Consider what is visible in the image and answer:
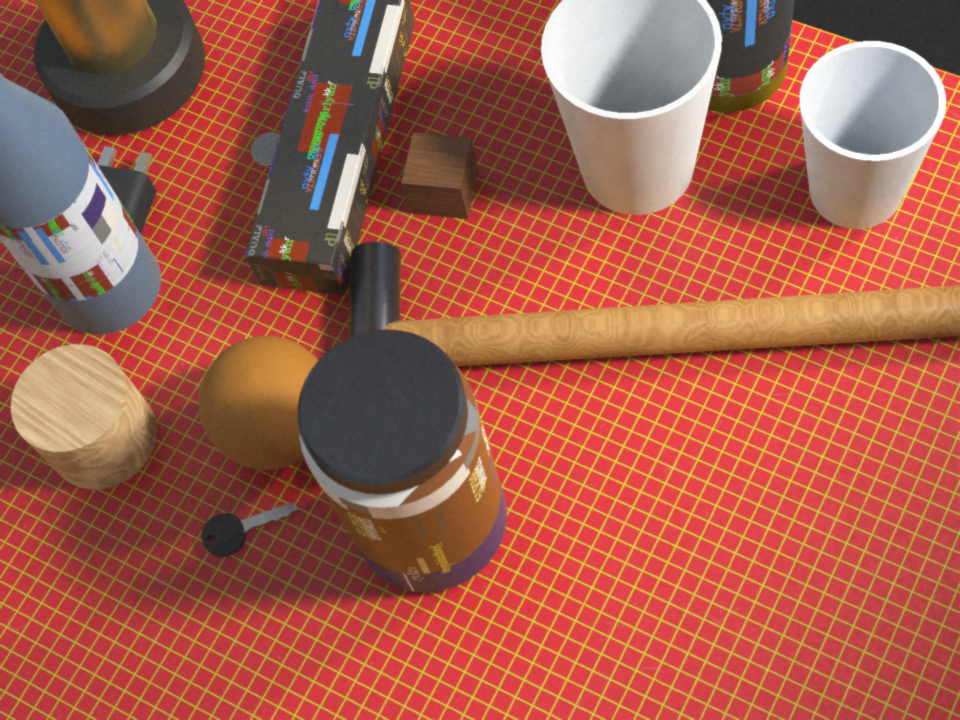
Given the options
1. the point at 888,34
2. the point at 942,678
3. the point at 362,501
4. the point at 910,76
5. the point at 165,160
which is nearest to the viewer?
the point at 362,501

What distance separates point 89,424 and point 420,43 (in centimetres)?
29.9

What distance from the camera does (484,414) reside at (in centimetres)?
80.5

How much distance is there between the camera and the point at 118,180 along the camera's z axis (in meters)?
0.864

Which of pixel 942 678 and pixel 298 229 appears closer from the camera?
pixel 942 678

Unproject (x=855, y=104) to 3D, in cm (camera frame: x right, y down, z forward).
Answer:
(19.3, -13.1, 80.9)

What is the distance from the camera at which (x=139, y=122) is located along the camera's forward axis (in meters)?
0.895

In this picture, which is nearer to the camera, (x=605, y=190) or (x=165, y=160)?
(x=605, y=190)

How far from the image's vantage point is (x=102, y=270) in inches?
31.54

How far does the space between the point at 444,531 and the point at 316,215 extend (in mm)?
212

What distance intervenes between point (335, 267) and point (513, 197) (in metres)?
0.108

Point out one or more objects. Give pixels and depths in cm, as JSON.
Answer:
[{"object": "key", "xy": [237, 529], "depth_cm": 79.1}, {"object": "cup", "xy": [867, 120], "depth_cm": 81.8}]

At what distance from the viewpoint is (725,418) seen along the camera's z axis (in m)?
0.789

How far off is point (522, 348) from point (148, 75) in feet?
0.886

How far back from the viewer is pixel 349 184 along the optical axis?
2.730 feet

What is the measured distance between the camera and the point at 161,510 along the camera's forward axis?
0.804 metres

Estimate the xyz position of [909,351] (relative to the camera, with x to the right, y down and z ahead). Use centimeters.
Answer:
(21.6, -0.4, 79.2)

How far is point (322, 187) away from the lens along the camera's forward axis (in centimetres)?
83.3
